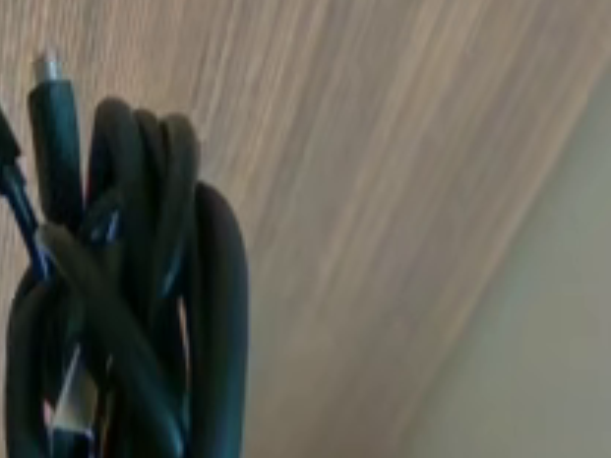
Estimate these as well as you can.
- What's the depth to the surface at <181, 382>?
- 9.2 cm
- 4 cm — is the surface at <211, 329> closer than that to the camera? Answer yes or no.
- no
- Is it the surface at <211, 246> or the surface at <606, 60> that's farther from the camera?
- the surface at <606, 60>
- Judge whether the surface at <594, 441> lies more than 30 cm away from the camera. Answer yes or no.
- yes
- Is the surface at <181, 400> in excess of 22 cm from the lens? Answer yes or no.
- no
- Quick one: depth of the surface at <450, 258>?
- 55.6 cm
- Now find how far the surface at <211, 329> is from the surface at <606, 60>.
- 46.5 cm
